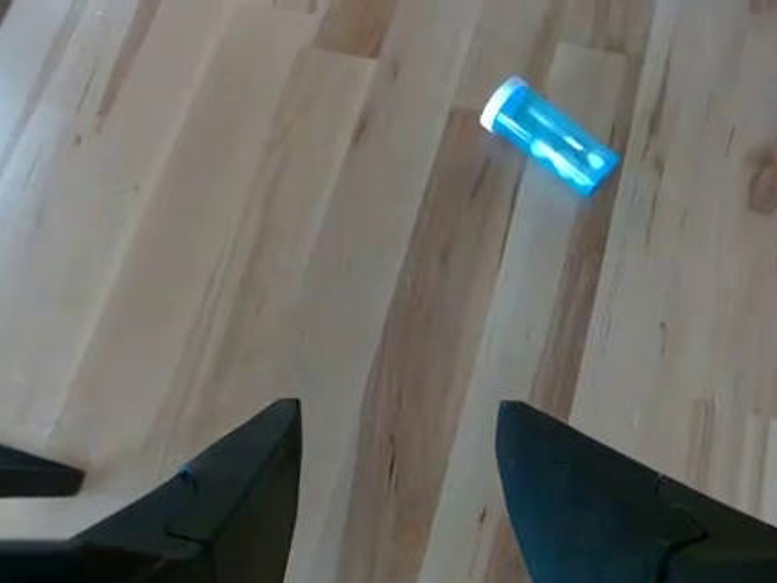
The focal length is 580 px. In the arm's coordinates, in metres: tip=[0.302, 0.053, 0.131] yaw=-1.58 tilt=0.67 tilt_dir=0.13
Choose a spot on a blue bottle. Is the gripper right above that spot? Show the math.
Blue bottle: pixel (550, 137)
Going straight down, the gripper lands at: (419, 477)
Error right in the picture ≈ 0.066 m
Error up in the picture ≈ 0.152 m
Picture right, in the arm's axes = (cos(yaw), sin(yaw)) = (cos(-1.58), sin(-1.58)) = (-0.009, -1.000)
Picture up, in the arm's axes = (-sin(yaw), cos(yaw)) = (1.000, -0.009)
Move = error right · picture right + error up · picture up = 0.066 · (-0.009, -1.000) + 0.152 · (1.000, -0.009) = (0.151, -0.067) m
Goal = tip + move = (0.302, 0.053) + (0.151, -0.067) = (0.453, -0.014) m
Distance to move = √(0.151² + (-0.067)²) = 0.165 m
Lined up (within 0.02 m)? 0.165 ≥ 0.02, so no
